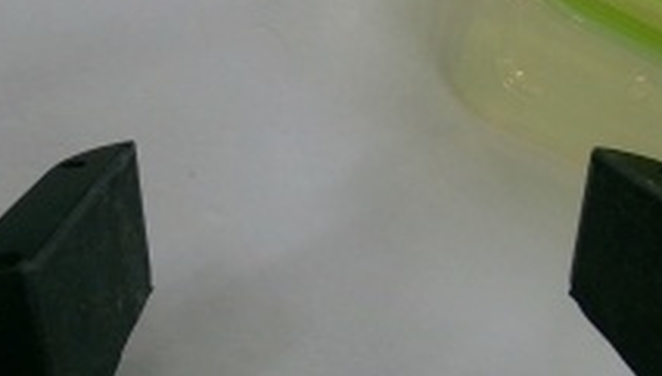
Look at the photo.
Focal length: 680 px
the point at 355,156 further than 9 cm from cam
Answer:
Yes
the point at 110,97 further than 28 cm from cam
Answer:
No
the point at 101,125 further than 6 cm from cam
Answer:
Yes
the point at 582,4 further than 9 cm from cam
Answer:
Yes
the point at 315,91 further than 30 cm from cam
Answer:
No
